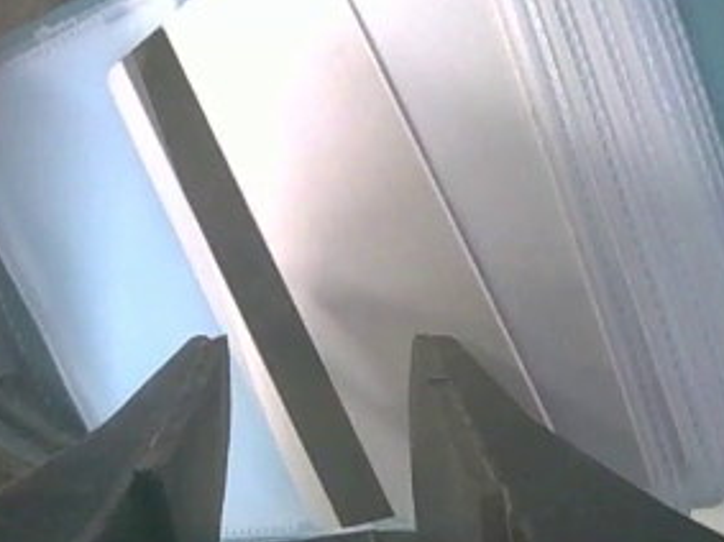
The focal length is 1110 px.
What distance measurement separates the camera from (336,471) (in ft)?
0.595

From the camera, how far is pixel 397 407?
0.171 meters

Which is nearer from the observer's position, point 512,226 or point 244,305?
point 512,226

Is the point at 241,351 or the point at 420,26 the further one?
the point at 241,351

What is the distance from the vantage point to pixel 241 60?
0.549ft

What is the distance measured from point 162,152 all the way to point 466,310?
5.9 centimetres

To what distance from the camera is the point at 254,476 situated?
7.71 inches

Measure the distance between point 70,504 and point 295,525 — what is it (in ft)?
0.365

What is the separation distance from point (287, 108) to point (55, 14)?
0.201 ft

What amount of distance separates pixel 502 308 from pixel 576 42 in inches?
1.49

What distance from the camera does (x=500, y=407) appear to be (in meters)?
0.112

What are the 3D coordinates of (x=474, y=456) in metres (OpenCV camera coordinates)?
(0.010, 0.016, 0.098)

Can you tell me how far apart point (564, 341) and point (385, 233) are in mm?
30

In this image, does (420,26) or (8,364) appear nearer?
(420,26)

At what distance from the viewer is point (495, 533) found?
80mm

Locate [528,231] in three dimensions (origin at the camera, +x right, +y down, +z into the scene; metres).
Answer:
(0.022, -0.005, 0.151)

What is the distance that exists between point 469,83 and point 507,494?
0.074m

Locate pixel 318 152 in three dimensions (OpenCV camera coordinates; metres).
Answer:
(-0.007, -0.018, 0.164)

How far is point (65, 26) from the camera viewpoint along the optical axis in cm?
19.3

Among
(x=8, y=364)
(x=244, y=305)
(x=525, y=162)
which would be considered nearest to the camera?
(x=525, y=162)

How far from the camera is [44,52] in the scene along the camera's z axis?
195mm

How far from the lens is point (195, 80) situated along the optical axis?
6.82 inches

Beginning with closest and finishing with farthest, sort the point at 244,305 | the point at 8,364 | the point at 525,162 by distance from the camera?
the point at 525,162
the point at 244,305
the point at 8,364
